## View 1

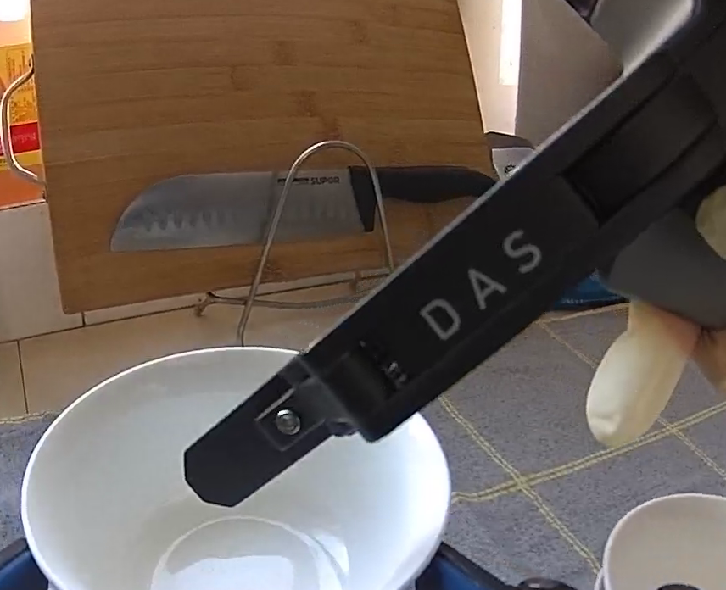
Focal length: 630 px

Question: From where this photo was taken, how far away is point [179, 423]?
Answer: About 18.1 cm.

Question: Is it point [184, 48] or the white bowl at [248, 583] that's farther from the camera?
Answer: Point [184, 48].

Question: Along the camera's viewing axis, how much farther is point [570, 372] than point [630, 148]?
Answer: About 37.3 cm.

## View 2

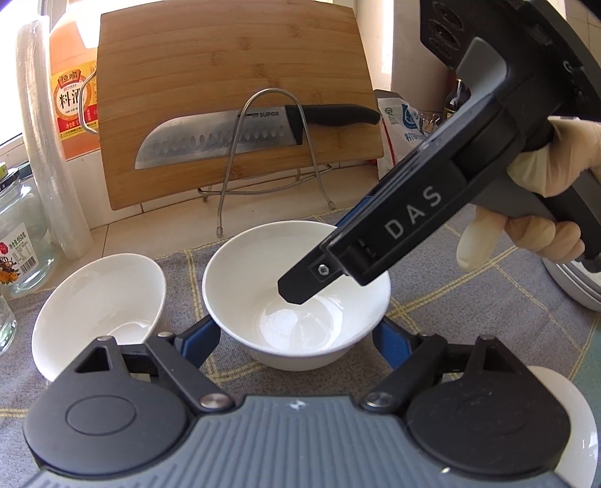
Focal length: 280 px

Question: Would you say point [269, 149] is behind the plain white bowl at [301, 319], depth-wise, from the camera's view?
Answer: Yes.

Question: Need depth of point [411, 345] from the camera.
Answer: About 10.1 cm.

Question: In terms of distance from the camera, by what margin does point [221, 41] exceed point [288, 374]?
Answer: About 7.6 cm.

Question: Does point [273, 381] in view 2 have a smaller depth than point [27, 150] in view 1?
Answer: Yes.

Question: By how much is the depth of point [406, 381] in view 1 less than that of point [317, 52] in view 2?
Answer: 20.1 cm.

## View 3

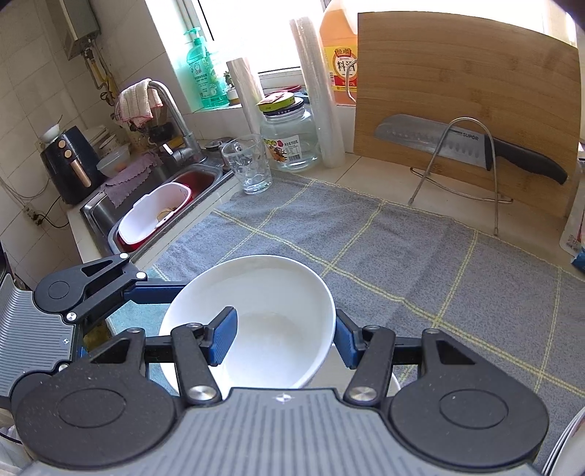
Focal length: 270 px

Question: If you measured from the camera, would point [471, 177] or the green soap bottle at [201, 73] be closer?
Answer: Point [471, 177].

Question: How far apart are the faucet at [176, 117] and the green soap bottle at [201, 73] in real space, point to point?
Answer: About 18.9 cm.

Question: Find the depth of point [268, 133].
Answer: About 49.0 cm.

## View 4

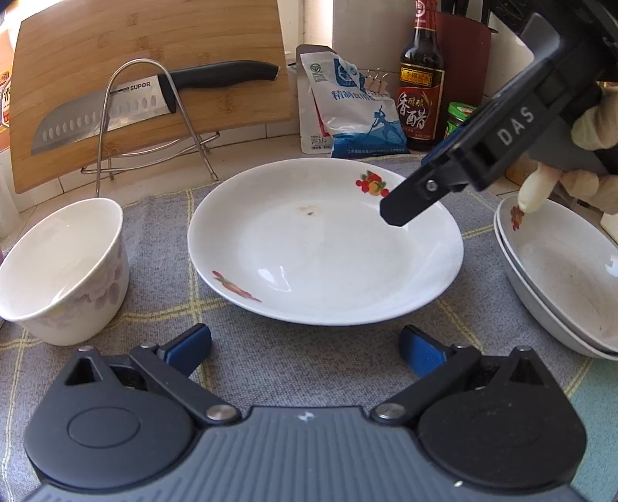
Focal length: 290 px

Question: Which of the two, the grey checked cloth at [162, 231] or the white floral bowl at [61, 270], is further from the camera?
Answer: The grey checked cloth.

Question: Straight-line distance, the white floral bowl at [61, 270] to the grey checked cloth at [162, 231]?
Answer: About 9.4 cm.

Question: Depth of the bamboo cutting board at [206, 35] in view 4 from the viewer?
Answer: About 23.6 cm.

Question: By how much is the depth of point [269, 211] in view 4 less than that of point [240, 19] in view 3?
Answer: 35.6 cm.

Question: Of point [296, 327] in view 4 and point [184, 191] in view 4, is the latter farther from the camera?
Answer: Yes.

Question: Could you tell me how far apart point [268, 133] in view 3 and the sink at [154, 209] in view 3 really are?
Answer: About 39.3 cm.

